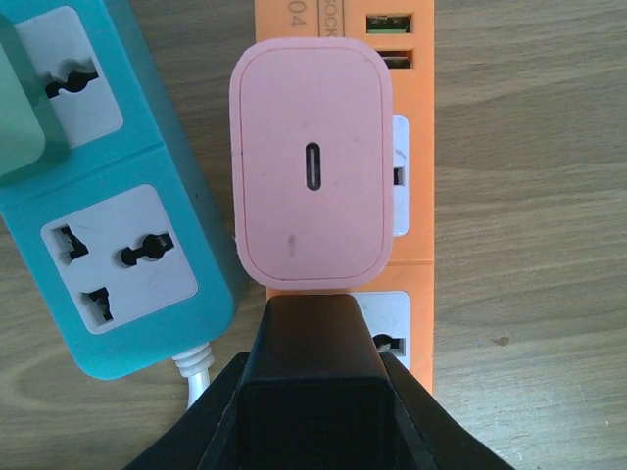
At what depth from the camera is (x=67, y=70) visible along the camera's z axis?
10.3 cm

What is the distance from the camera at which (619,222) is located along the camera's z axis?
147 mm

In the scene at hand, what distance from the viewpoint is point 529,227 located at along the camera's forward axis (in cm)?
14.4

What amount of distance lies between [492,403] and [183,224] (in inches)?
5.32

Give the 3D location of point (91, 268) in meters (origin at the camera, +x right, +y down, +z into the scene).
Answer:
(-0.061, 0.008, 0.106)

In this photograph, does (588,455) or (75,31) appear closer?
(75,31)

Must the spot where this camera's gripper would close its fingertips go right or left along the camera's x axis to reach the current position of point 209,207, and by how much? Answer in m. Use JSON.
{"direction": "left", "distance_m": 0.034}

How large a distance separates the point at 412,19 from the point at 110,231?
0.101m

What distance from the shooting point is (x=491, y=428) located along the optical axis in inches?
5.99

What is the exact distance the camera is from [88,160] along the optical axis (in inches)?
4.05

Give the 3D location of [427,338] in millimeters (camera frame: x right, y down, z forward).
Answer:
(34, 29, 112)

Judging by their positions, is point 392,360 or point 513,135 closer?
point 392,360

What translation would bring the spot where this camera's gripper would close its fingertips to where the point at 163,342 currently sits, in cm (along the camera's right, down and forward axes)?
(-4.3, -0.5, 1.4)

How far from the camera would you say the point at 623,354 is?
153 mm

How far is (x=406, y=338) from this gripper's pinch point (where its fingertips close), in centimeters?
3.2

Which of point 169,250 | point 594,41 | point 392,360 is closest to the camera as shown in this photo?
point 392,360

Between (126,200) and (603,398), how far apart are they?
19.1 centimetres

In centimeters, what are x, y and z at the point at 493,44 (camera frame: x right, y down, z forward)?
(6.5, -7.0, 13.6)

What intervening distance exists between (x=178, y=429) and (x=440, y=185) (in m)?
0.116

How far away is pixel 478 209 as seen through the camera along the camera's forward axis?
142 millimetres

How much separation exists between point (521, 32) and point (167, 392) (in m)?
0.184

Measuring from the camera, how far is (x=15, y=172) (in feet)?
0.299

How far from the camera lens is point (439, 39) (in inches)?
5.31

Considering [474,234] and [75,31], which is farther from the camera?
[474,234]

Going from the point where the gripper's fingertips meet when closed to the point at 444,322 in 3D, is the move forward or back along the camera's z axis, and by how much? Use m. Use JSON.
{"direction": "forward", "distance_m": 0.051}

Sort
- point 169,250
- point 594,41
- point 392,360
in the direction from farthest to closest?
point 594,41
point 169,250
point 392,360

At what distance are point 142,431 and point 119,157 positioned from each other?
103 millimetres
